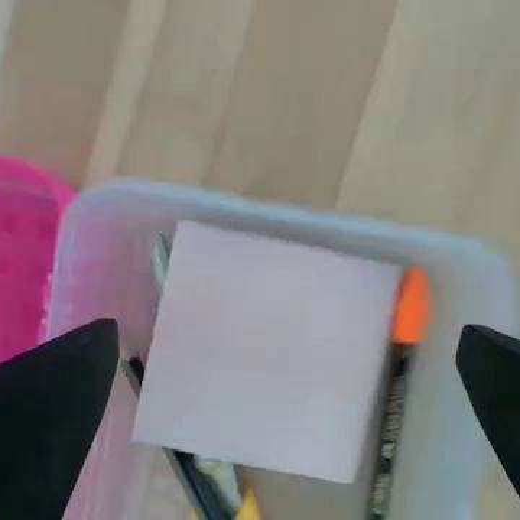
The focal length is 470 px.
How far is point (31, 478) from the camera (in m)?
0.072
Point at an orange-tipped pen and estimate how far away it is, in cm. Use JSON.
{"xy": [412, 306], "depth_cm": 15.2}
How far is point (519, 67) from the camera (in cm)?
15.3
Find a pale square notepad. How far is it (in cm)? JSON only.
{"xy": [272, 347], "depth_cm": 15.6}
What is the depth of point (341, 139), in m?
0.163
